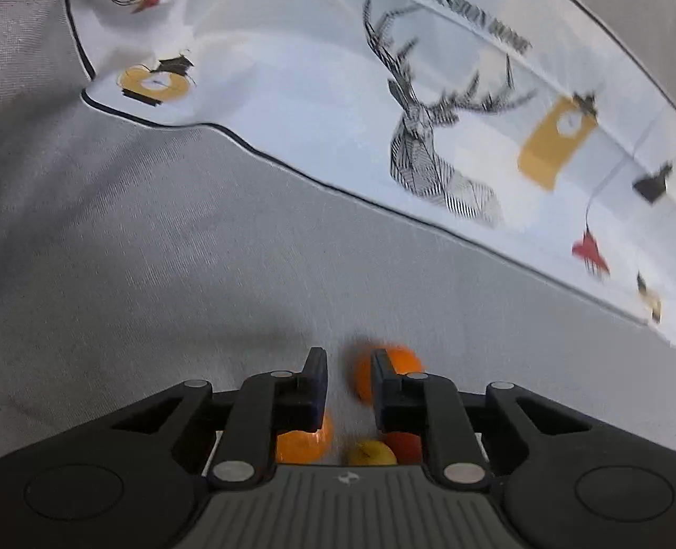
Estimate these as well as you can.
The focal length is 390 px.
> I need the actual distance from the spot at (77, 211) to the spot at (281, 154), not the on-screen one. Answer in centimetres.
Roughly 14.5 cm
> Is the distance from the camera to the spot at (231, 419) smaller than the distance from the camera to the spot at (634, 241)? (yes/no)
Yes
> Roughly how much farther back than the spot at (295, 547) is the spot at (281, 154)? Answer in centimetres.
Roughly 22.4 cm
